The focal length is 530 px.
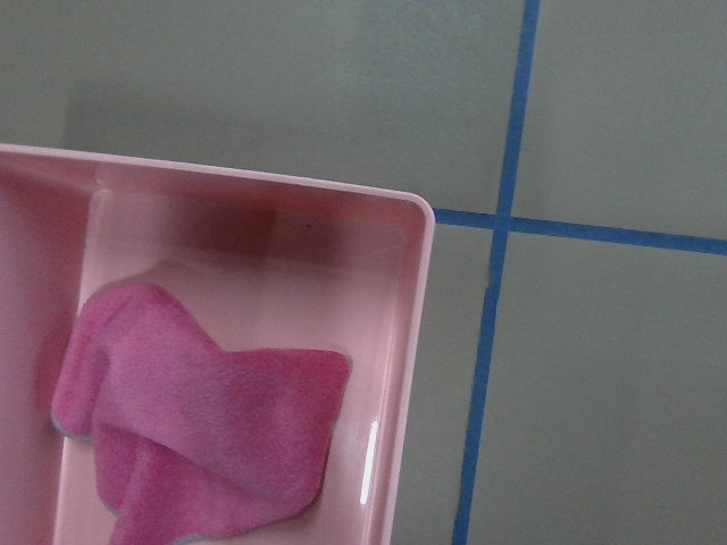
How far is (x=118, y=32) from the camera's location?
371 millimetres

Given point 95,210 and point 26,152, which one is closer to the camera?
point 26,152

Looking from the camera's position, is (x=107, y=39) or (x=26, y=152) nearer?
(x=26, y=152)

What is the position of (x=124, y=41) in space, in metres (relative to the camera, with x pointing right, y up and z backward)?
(-0.170, 0.162, -0.371)

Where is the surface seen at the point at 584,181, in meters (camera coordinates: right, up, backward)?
(0.151, 0.062, -0.361)

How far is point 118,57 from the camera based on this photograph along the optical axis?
0.371 meters

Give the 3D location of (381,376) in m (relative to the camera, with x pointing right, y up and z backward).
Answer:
(0.011, -0.074, -0.368)

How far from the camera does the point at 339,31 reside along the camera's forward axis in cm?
36.5

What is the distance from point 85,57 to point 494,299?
1.102 feet

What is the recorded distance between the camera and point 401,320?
337 millimetres

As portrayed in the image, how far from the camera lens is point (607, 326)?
363mm

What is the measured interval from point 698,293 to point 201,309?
13.59 inches

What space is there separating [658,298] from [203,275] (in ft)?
1.038

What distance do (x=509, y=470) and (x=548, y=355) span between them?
0.085 meters

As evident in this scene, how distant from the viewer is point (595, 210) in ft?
1.186

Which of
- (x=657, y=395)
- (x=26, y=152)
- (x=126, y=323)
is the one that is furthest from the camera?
(x=657, y=395)

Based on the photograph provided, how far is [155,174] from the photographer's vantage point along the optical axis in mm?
299

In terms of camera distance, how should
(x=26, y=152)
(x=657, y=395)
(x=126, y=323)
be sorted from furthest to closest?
(x=657, y=395) → (x=126, y=323) → (x=26, y=152)

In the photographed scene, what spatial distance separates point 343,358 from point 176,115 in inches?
8.16

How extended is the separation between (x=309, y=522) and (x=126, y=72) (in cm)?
34.4

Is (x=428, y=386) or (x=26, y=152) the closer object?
(x=26, y=152)

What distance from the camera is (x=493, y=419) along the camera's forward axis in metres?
0.368

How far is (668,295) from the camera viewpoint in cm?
36.1
